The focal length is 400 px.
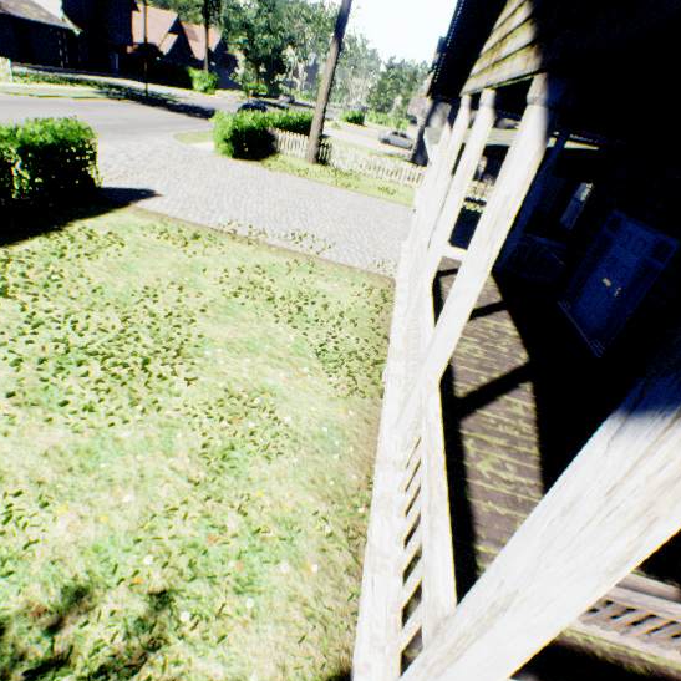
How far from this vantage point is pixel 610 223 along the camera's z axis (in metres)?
8.66

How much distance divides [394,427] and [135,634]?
299 centimetres

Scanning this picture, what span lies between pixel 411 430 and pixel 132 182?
13.8 m

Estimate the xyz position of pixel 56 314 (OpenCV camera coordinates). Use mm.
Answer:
(-4792, -446, 6556)

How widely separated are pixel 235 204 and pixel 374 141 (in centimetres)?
3750

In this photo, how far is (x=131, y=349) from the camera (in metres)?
6.27

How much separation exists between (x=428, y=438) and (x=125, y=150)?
62.2ft

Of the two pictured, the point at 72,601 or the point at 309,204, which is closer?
the point at 72,601

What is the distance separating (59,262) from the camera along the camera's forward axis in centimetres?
797

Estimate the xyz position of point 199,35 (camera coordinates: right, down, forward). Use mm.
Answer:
(-23608, -51108, 65484)

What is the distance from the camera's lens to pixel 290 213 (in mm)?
14500

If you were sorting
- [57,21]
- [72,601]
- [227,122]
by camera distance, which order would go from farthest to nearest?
[57,21]
[227,122]
[72,601]

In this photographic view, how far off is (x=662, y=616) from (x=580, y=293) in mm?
7714

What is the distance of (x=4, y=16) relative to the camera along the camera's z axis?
32082 mm

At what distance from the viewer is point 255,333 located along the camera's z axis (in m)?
7.48

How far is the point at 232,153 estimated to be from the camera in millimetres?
20177

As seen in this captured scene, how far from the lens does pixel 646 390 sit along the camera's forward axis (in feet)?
3.39

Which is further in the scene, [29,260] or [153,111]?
[153,111]

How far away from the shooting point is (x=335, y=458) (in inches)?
213

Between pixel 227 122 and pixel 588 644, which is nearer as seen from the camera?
pixel 588 644

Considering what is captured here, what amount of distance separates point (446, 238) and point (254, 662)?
5.25m

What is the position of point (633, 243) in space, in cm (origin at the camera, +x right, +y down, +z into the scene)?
(549, -183, 767)

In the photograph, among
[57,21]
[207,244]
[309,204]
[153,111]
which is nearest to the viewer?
[207,244]
